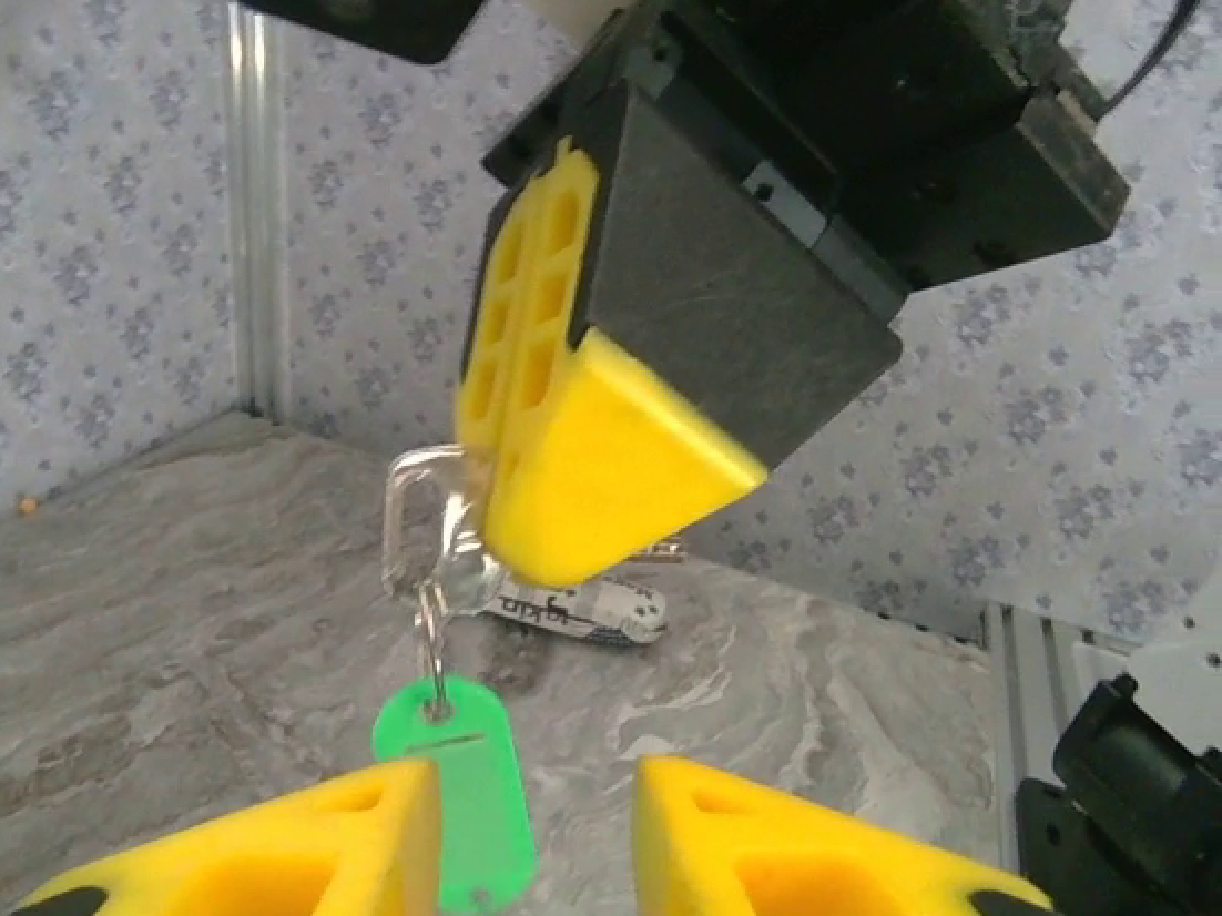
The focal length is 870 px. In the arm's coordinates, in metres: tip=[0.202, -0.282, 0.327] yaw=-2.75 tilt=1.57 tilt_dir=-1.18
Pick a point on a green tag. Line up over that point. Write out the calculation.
Green tag: pixel (491, 852)
Spot straight below the gripper: below the picture
Offset right in the picture: about -0.003 m
Offset up in the picture: about 0.023 m
Picture right, in the arm's axes = (cos(yaw), sin(yaw)) = (cos(-2.75), sin(-2.75)) = (-0.924, -0.382)
Picture up, in the arm's axes = (-sin(yaw), cos(yaw)) = (0.382, -0.924)
Move = offset right * picture right + offset up * picture up = -0.003 * (-0.924, -0.382) + 0.023 * (0.382, -0.924) = (0.012, -0.020) m
Goal = tip + move = (0.202, -0.282) + (0.012, -0.020) = (0.214, -0.302) m
Length of the move = sqrt(0.012^2 + (-0.020)^2) = 0.023 m
Already lined up (within 0.02 m)? 0.023 >= 0.02, so no
